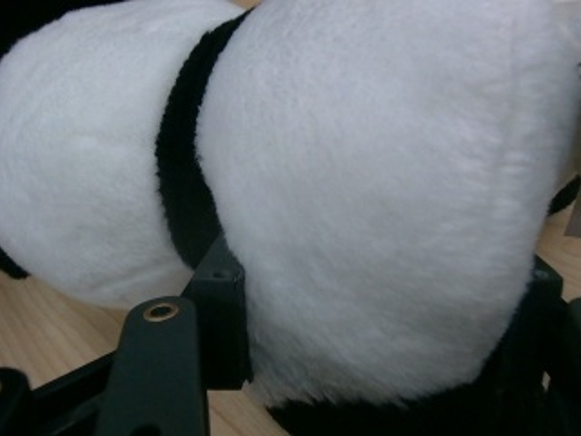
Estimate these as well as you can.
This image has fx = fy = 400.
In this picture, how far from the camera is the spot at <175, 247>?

0.102 meters

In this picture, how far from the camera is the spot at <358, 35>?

0.066 meters

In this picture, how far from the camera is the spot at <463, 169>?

0.060 meters

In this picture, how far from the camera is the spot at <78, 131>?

0.120 meters

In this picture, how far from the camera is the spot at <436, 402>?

0.074 meters

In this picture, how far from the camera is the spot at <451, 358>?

0.070 meters

